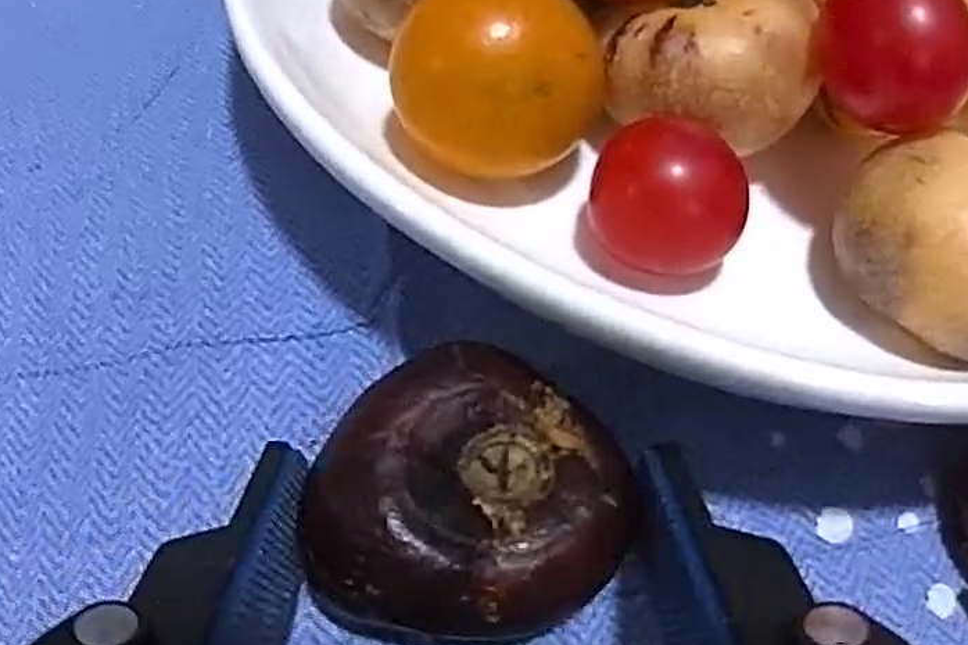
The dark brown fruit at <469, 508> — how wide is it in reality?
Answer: 4.1 cm.
